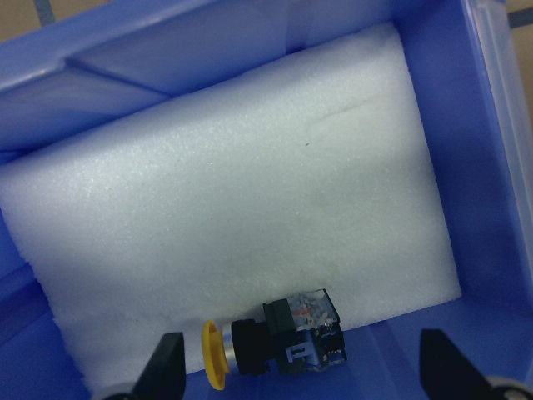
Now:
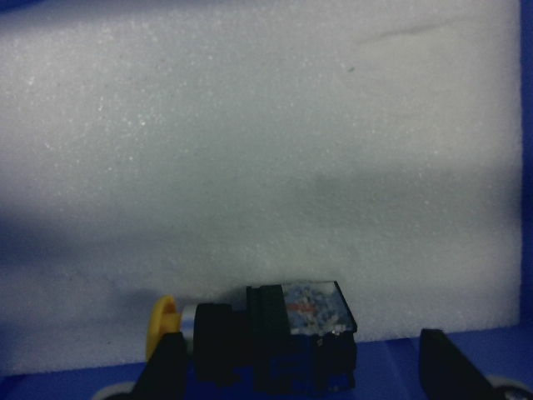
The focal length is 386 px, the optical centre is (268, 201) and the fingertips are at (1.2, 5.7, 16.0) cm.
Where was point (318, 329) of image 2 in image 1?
[314, 324]
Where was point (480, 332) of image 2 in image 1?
[434, 307]
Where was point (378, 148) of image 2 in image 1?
[335, 193]
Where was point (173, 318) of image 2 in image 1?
[217, 335]
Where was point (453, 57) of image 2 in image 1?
[374, 123]
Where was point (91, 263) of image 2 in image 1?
[150, 306]
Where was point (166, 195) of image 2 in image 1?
[196, 250]
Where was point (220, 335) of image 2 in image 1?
[250, 341]
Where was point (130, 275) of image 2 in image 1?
[179, 310]
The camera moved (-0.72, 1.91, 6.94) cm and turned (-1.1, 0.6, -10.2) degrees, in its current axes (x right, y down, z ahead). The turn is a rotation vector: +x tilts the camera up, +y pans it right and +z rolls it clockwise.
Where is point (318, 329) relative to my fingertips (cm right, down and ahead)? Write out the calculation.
Match in image 1: (314, 324)
Lens distortion: small
With the camera's turn undone = (314, 324) rotated by (1.1, -0.6, 10.2) degrees = (288, 322)
Disparity in x = 288 - 318 = -30 px
Pixels from centre = 288 - 268 = 20 px
Depth = (focal length · move right - pixels from centre · move ahead) / disparity = (386 · (-0.72) - 20 · 6.94) / (-30) = (-277.92 - 138.8) / (-30) = -416.72 / (-30) = 13.9 cm
Right of the camera = (x - centre x) · depth / focal length = (318 - 268) · 13.9 / 386 = 1.8 cm
Down from the camera = (y - centre y) · depth / focal length = (329 - 201) · 13.9 / 386 = 4.6 cm
From the fingertips = (right, down, depth) - fingertips = (1.8, 4.6, 13.9) - (1.2, 5.7, 16.0) = (0.6, -1.1, -2.1) cm
Between the fingers? maybe
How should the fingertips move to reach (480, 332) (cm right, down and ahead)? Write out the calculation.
Match in image 1: (434, 307)
Lens distortion: small
With the camera's turn undone = (434, 307) rotated by (1.1, -0.6, 10.2) degrees = (408, 326)
Disparity in x = 408 - 480 = -72 px
Pixels from centre = 408 - 268 = 140 px
Depth = (focal length · move right - pixels from centre · move ahead) / disparity = (386 · (-0.72) - 140 · 6.94) / (-72) = (-277.92 - 971.6) / (-72) = -1249.52 / (-72) = 17.4 cm
Right of the camera = (x - centre x) · depth / focal length = (480 - 268) · 17.4 / 386 = 9.6 cm
Down from the camera = (y - centre y) · depth / focal length = (332 - 201) · 17.4 / 386 = 5.9 cm
From the fingertips = (right, down, depth) - fingertips = (9.6, 5.9, 17.4) - (1.2, 5.7, 16.0) = (8.4, 0.2, 1.4) cm
Between the fingers? no
